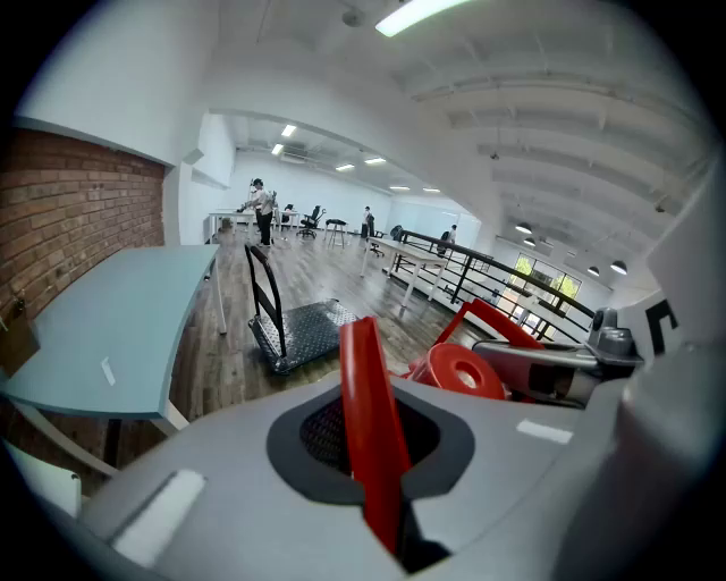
1. Can you see whether the spot at (388, 262) or the spot at (450, 277) is farther from the camera?
The spot at (388, 262)
2. How far is the spot at (263, 208) from where the picture was taken? I need it in metres.
3.38m
3. Need to know if the spot at (366, 367) is further from the camera than the spot at (419, 314).
No
4. How far is the spot at (416, 284) from where the picture was taken? I need it in metres.
3.10m
5. Would the spot at (472, 331) be more than 4m from the camera in this shot?
No
